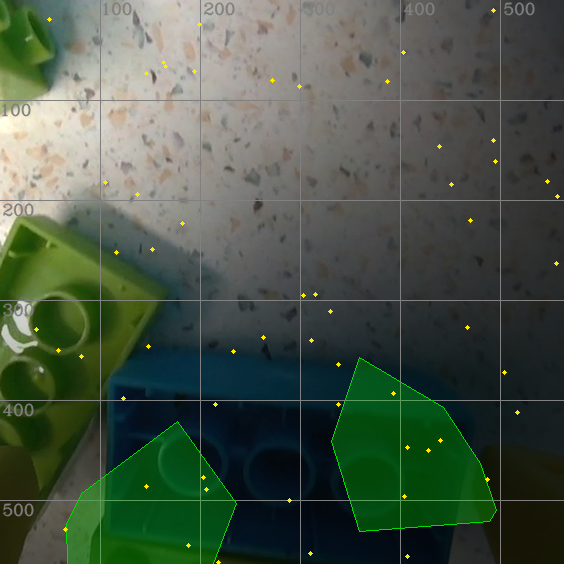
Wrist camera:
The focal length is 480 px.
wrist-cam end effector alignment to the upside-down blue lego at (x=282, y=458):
right by 0.6 centimeters; up by 0.1 centimeters
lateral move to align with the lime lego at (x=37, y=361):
left by 4.3 centimeters
